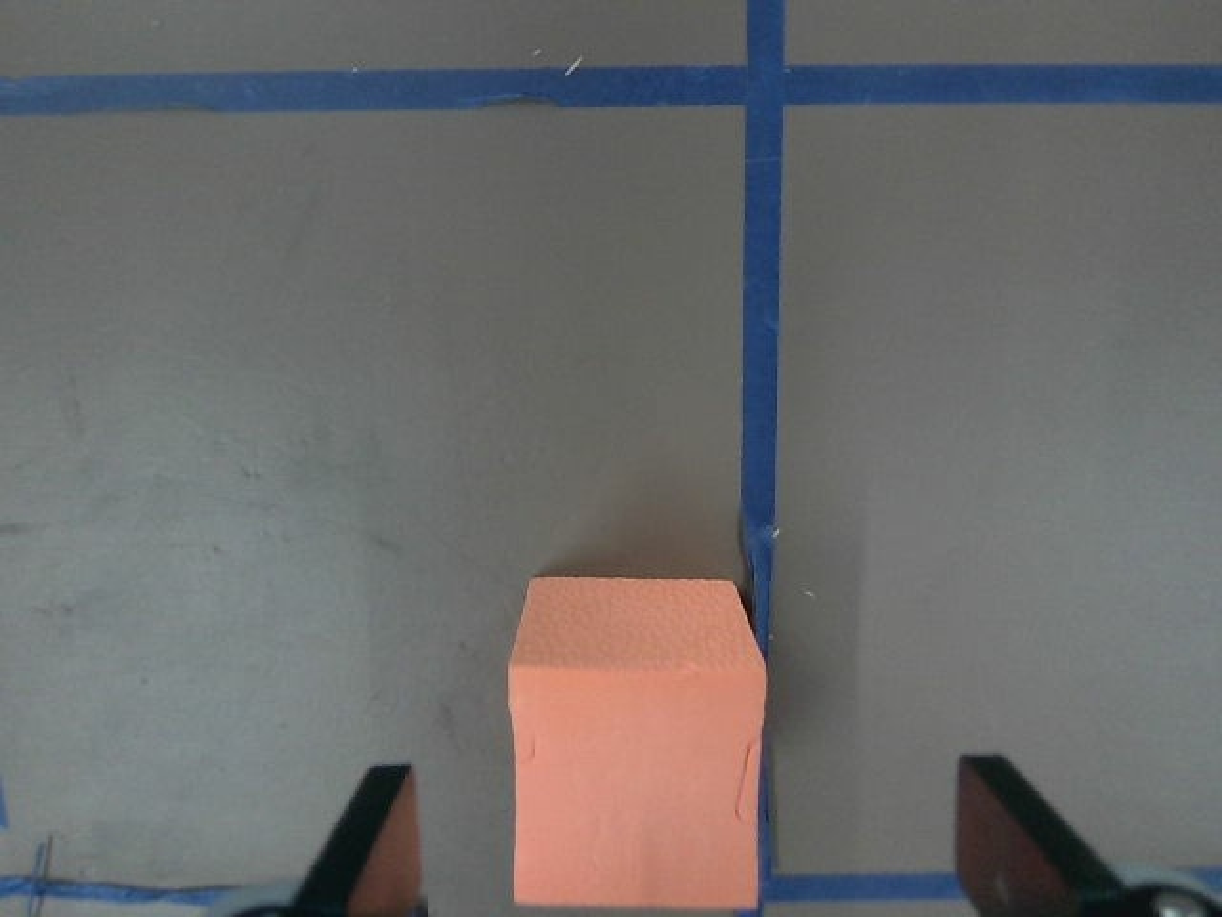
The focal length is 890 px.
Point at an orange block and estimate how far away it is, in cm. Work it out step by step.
Pixel: (634, 673)
Edge pixels: (514, 739), (759, 746)
Size in the image = sqrt((759 - 514)^2 + (746 - 739)^2) = 245 px
Actual size ≈ 5.6 cm
Depth = focal length * actual size / size in the image = 890 * 5.6 / 245 = 20.3 cm
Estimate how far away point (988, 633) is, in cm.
25.9
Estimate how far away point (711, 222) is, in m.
0.235
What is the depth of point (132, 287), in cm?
23.8
